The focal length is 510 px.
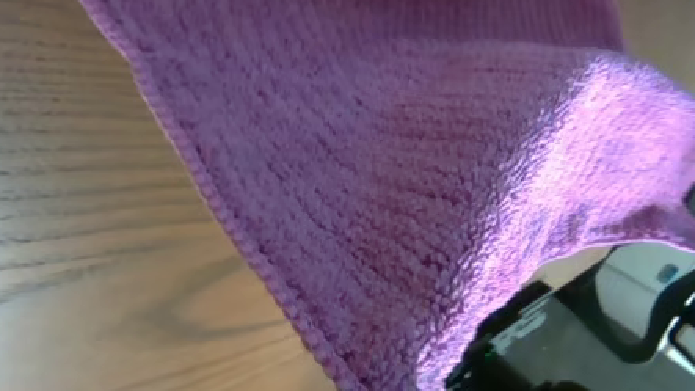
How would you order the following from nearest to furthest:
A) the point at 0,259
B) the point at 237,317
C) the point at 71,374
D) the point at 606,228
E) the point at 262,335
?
the point at 0,259 → the point at 71,374 → the point at 606,228 → the point at 237,317 → the point at 262,335

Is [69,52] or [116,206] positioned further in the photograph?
[116,206]

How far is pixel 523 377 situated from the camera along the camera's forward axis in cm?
49.0

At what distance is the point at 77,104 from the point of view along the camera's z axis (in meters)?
0.15

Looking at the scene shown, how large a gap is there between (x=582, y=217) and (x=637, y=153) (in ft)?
0.14

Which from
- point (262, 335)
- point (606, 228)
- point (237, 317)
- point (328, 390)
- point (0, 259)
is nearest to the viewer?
point (0, 259)

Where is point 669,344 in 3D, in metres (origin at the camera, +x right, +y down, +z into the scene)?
(1.105, 0.511, 1.655)

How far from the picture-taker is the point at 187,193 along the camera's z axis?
20.0 centimetres

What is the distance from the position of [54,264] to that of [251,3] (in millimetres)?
109

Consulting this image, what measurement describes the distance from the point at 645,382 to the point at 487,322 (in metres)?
2.91

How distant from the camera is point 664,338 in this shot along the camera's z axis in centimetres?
166.3

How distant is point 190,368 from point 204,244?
0.259 ft

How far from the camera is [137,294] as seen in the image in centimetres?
20.8

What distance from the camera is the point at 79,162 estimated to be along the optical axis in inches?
6.46

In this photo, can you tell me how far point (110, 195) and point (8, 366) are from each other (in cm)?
7.4

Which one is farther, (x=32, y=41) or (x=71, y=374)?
(x=71, y=374)

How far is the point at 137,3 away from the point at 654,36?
49.9 cm

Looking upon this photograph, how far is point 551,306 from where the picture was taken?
69.0 centimetres

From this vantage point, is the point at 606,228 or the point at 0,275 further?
the point at 606,228

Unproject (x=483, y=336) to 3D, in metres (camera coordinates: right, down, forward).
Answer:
(0.145, 0.150, 0.526)

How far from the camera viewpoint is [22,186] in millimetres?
156

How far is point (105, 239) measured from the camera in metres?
0.18

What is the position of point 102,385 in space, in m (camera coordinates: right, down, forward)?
(-0.105, 0.082, 0.220)
